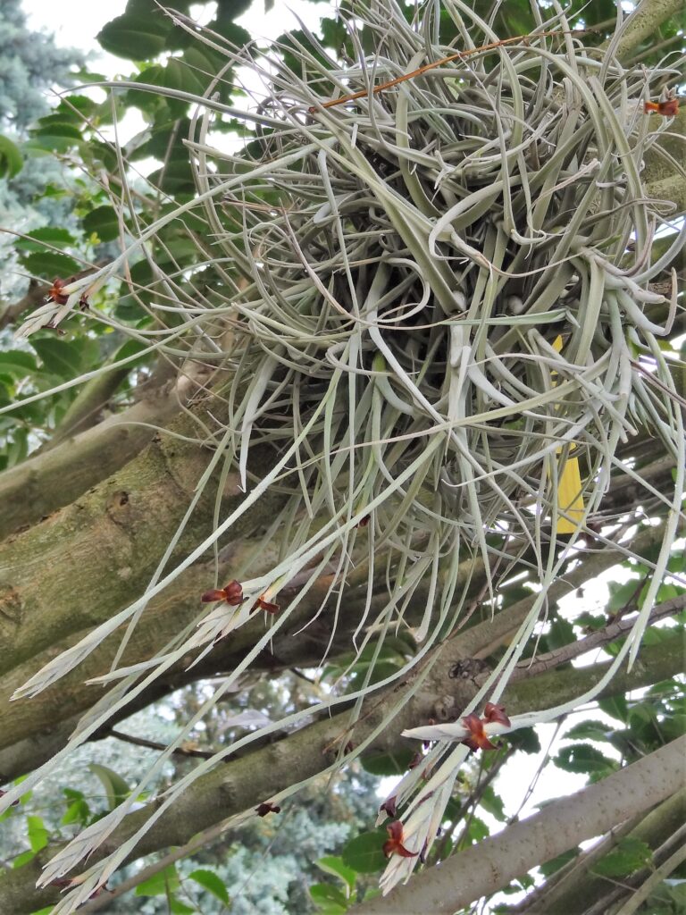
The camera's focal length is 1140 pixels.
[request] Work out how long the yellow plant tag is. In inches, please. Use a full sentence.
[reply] Based on the photo, the length of the yellow plant tag is estimated at 4.2 inches.
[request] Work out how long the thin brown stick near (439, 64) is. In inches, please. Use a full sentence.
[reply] Based on the photo, the length of the thin brown stick near (439, 64) is estimated at 5.1 inches.
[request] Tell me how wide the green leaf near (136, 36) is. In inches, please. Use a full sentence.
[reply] A gripper closing on the green leaf near (136, 36) needs an opening of about 1.2 inches.
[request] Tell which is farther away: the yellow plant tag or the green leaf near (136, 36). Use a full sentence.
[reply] Depth comparison of the yellow plant tag and the green leaf near (136, 36): the farther is the green leaf.
